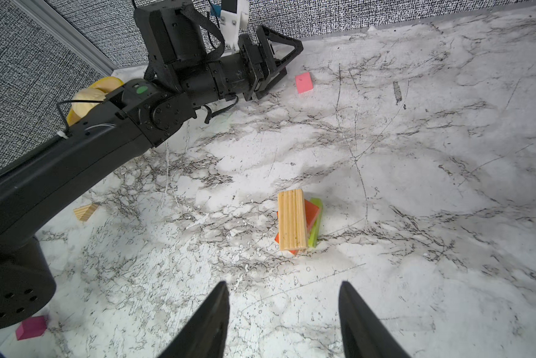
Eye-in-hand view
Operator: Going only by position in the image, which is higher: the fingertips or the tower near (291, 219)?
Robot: the tower near (291, 219)
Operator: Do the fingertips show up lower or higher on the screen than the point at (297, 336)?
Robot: higher
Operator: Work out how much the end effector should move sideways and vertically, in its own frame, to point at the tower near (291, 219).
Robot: right: 0.010 m; down: 0.050 m
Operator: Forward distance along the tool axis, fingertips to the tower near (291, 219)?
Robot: 0.115 m
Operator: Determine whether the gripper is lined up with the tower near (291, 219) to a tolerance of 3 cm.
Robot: no
